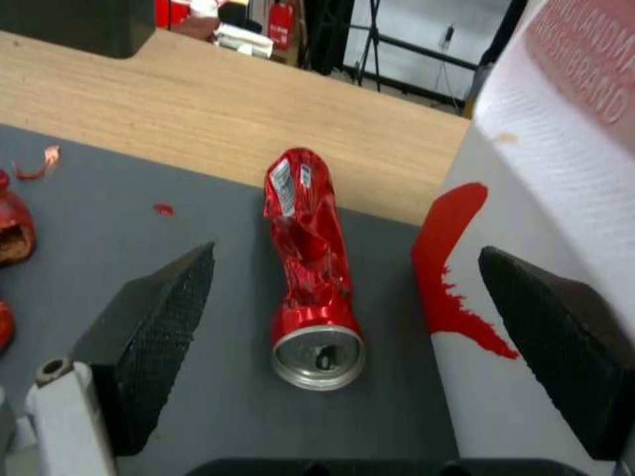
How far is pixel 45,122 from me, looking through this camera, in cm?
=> 29.3 cm
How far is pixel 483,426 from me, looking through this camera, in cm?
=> 15.5 cm
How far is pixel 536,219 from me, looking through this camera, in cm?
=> 13.6 cm
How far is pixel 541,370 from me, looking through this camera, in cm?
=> 9.0 cm
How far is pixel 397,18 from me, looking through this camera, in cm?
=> 207.9 cm
